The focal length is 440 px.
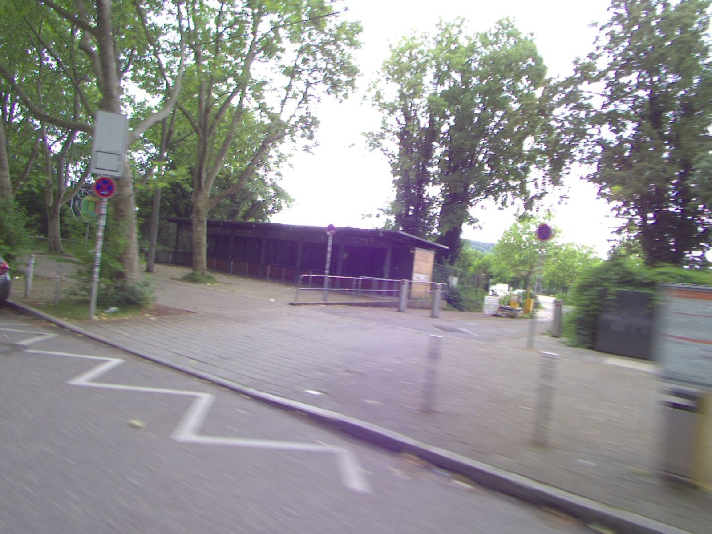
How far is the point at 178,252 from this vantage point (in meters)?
29.4

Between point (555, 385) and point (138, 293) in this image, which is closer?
point (555, 385)

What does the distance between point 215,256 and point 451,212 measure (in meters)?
17.1

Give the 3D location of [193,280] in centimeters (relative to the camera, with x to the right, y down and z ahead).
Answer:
(-702, 56, 1934)

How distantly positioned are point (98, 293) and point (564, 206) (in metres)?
24.9

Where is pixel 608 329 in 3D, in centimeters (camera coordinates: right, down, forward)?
(659, 156, 1114)

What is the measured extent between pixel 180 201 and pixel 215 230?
35.3 feet

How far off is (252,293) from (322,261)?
9566 millimetres

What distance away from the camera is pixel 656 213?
21.6 metres

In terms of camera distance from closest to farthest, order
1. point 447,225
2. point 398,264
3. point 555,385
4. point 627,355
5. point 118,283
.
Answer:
point 555,385, point 118,283, point 627,355, point 398,264, point 447,225

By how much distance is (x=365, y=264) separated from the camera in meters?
24.7

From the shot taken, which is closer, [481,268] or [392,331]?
[392,331]

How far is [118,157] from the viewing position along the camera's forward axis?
1113cm

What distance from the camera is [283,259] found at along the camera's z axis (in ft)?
93.3

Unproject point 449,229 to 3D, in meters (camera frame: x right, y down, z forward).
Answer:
(6.92, -2.68, 32.34)

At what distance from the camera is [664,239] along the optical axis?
71.5ft

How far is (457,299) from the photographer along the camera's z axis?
26.2 m

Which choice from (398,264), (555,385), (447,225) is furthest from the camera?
(447,225)

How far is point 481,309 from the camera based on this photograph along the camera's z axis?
95.7 feet

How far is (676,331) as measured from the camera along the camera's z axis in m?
3.93

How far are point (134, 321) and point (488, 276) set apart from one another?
2971 centimetres

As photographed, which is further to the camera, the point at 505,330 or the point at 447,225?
the point at 447,225

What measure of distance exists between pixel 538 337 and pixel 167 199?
113 feet
